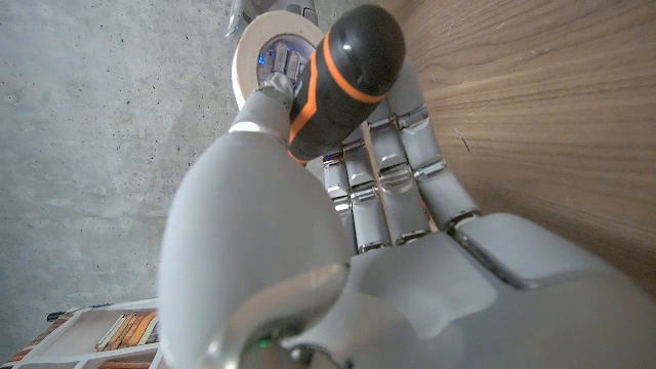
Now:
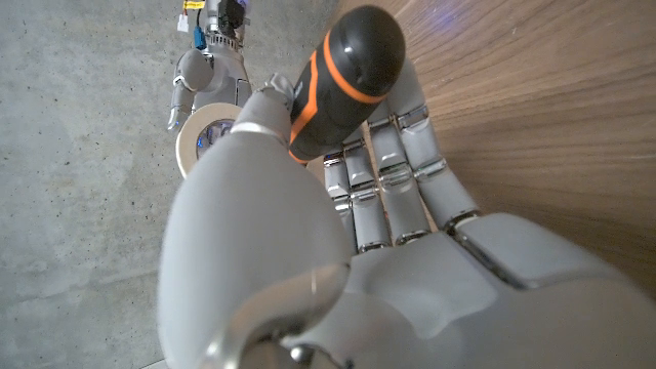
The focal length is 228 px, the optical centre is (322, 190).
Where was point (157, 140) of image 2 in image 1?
[205, 93]
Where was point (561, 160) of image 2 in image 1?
out of view
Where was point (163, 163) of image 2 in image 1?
[208, 115]
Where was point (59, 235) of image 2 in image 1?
[117, 166]
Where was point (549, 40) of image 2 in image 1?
out of view
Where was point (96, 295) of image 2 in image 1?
[142, 225]
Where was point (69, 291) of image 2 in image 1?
[121, 217]
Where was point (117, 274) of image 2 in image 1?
[160, 210]
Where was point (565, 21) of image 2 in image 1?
out of view
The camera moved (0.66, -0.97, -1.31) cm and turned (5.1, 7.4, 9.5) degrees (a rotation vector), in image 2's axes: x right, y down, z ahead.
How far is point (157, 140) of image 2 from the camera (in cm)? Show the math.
Match in image 1: (205, 93)
Lens distortion: small, but non-square pixels can throw off triangulation
Estimated depth ≈ 73.5 cm
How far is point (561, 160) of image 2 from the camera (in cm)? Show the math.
Match in image 1: out of view, so can't triangulate
Estimated depth ≈ 15.4 cm
